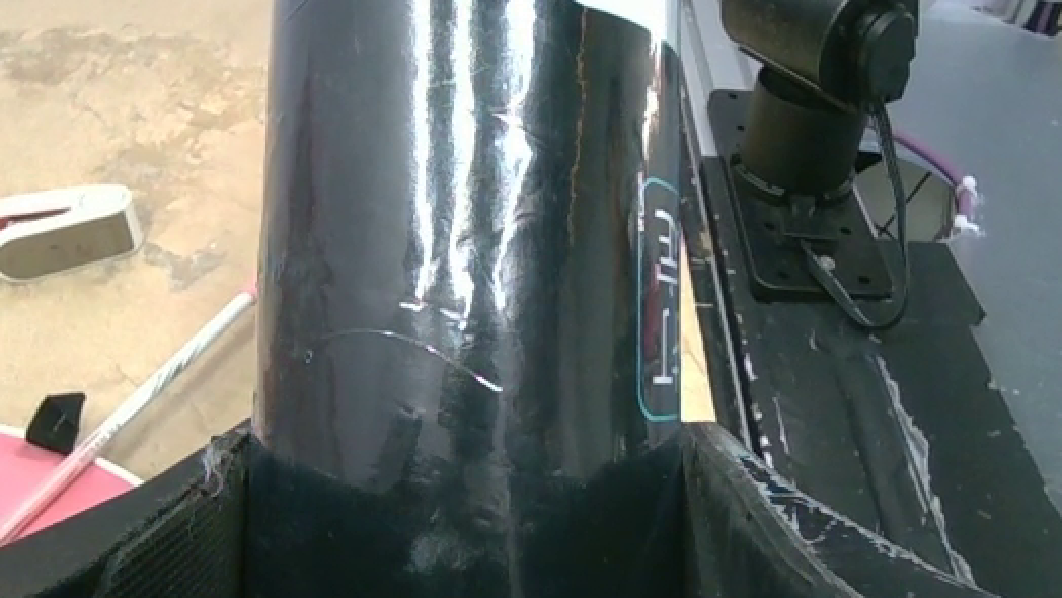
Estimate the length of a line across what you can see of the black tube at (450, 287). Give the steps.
True size ≈ 5.6 cm
Opposite edges: (262, 287), (675, 287)
Size in the image = 675 − 262 = 413 px
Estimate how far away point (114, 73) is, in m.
0.560
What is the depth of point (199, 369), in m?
0.372
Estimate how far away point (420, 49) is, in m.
0.108
